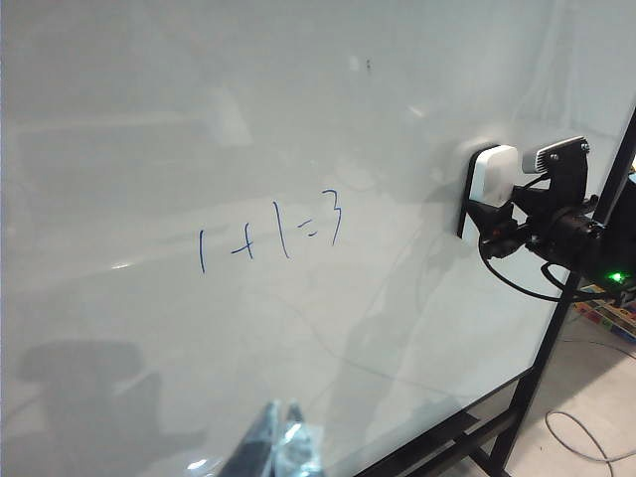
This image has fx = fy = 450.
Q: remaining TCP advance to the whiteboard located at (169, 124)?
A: 25.3 centimeters
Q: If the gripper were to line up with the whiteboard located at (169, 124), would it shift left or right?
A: Left
